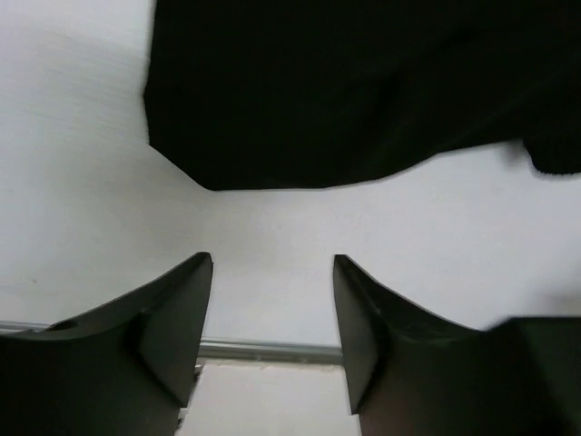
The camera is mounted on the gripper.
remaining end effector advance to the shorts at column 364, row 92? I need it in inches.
4.4 inches
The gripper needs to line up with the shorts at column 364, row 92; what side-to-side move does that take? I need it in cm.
5.2 centimetres right
